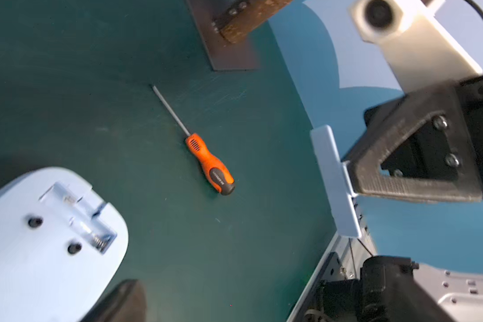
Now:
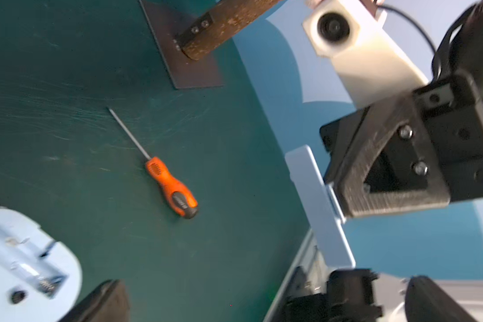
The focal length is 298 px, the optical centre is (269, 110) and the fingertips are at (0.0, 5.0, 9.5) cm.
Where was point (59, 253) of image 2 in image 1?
[109, 214]
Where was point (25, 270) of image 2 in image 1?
[80, 227]
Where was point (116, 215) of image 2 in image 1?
[159, 186]
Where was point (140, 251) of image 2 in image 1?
[180, 222]
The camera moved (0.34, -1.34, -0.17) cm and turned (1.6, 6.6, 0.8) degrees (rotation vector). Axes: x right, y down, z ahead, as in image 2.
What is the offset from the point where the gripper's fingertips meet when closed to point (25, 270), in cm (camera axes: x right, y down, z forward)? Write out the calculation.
Same point in image 1: (80, 227)
Lens distortion: small
With the camera's turn undone = (80, 227) rotated by (-1.6, -6.6, -0.8) degrees = (27, 251)
Disparity in y = 251 - 270 = -19 px
Pixels from centre = 251 - 110 = 141 px
Depth = (focal length · move down - pixels from centre · move ahead) / disparity = (298 · (-1.34) - 141 · (-0.17)) / (-19) = (-399.32 - (-23.97)) / (-19) = -375.35 / (-19) = 19.8 cm
Right of the camera ≈ -16.3 cm
Down from the camera ≈ 10.0 cm
From the fingertips = (right, down, depth) - fingertips = (-16.3, 10.0, 19.8) - (0.0, 5.0, 9.5) = (-16.3, 5.0, 10.3) cm
Would the fingertips close on that exact spot? no
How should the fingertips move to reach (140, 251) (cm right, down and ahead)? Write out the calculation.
Same point in image 1: (180, 222)
Lens distortion: small, but non-square pixels can throw off triangulation
Depth by eye ≈ 30.0 cm
Right of the camera ≈ -12.9 cm
Down from the camera ≈ 13.2 cm
From the fingertips = (right, down, depth) - fingertips = (-12.9, 13.2, 30.0) - (0.0, 5.0, 9.5) = (-12.9, 8.2, 20.5) cm
Would the fingertips close on that exact spot? no
